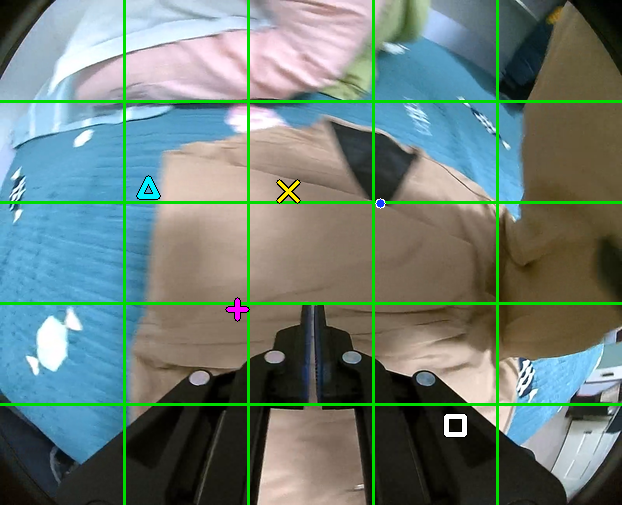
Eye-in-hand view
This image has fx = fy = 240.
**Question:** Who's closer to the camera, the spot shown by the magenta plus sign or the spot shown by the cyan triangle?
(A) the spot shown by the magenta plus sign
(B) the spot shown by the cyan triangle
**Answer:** A

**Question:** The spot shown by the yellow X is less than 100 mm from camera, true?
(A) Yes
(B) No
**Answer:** B

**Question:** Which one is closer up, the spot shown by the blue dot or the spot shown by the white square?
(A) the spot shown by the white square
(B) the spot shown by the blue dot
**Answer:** A

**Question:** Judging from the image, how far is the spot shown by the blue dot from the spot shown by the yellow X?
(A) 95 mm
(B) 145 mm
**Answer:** A

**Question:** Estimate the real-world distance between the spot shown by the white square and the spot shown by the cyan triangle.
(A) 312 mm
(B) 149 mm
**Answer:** A

